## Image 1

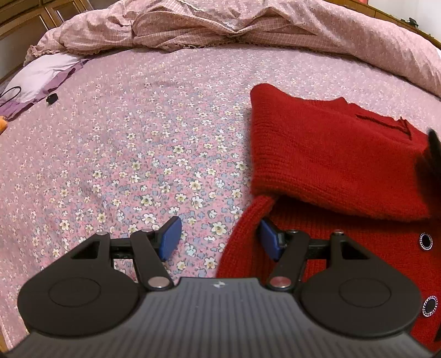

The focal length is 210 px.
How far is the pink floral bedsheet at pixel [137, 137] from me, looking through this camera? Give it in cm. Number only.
23
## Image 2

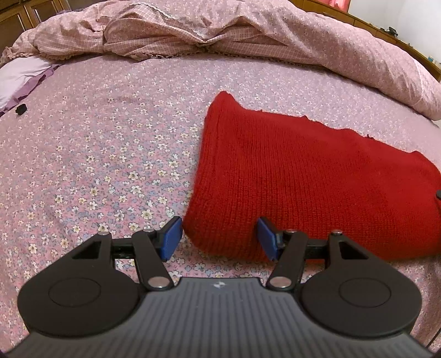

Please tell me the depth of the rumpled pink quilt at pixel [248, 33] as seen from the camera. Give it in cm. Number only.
42
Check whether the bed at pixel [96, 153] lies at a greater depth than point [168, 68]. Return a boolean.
false
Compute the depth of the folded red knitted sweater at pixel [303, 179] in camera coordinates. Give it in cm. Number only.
17
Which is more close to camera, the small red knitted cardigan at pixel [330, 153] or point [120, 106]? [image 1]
small red knitted cardigan at pixel [330, 153]
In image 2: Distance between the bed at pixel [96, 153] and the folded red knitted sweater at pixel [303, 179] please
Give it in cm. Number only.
24
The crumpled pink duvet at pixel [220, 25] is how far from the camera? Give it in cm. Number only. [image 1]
41
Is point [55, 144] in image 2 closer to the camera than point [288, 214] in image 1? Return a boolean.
false
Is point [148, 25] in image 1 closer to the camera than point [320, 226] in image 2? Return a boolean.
false
